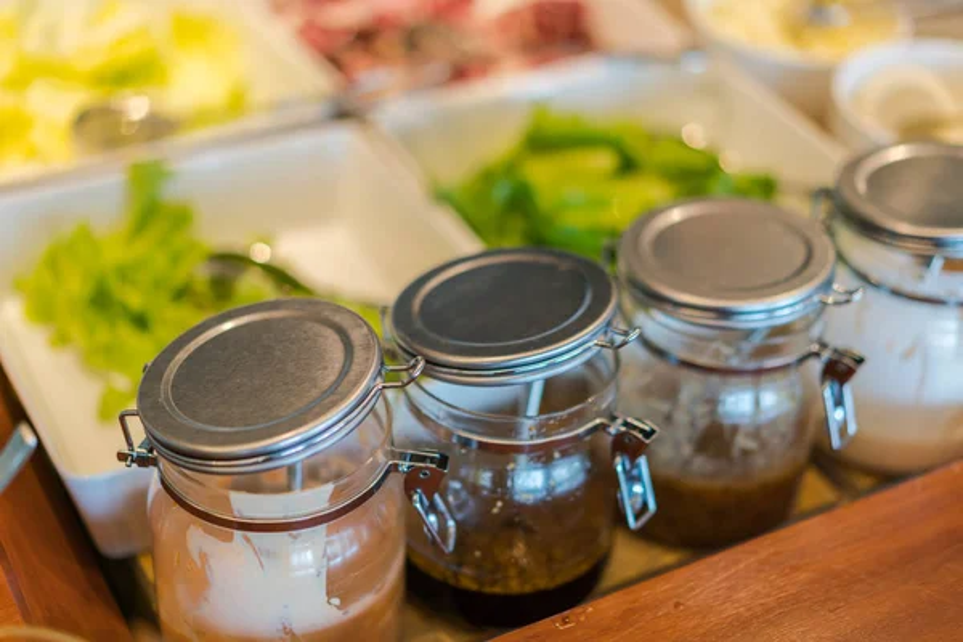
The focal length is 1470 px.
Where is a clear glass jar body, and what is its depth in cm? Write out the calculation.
Pixel: (517, 493)
Endpoints: (501, 625), (530, 384)
Size in pixels = √((530 - 501)² + (625 - 384)²) = 243 px
True size ≈ 9.9 cm
Distance = focal length × true size / size in pixels = 1470 × 9.9 / 243 = 59.9 cm
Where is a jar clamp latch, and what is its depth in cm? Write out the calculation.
Pixel: (633, 467)
Endpoints: (626, 418), (639, 527)
Size in pixels = √((639 - 626)² + (527 - 418)²) = 110 px
True size ≈ 4.4 cm
Distance = focal length × true size / size in pixels = 1470 × 4.4 / 110 = 58.8 cm
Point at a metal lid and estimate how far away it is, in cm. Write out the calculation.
Pixel: (259, 386)
Endpoints: (143, 421), (377, 347)
Size in pixels = √((377 - 143)² + (421 - 347)²) = 245 px
True size ≈ 8.9 cm
Distance = focal length × true size / size in pixels = 1470 × 8.9 / 245 = 53.4 cm
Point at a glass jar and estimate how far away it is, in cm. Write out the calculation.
Pixel: (520, 429)
Endpoints: (511, 252), (530, 618)
Size in pixels = √((530 - 511)² + (618 - 252)²) = 366 px
True size ≈ 14.7 cm
Distance = focal length × true size / size in pixels = 1470 × 14.7 / 366 = 59.0 cm
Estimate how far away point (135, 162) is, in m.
0.842
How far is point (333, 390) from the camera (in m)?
0.522
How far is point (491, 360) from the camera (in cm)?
54.2
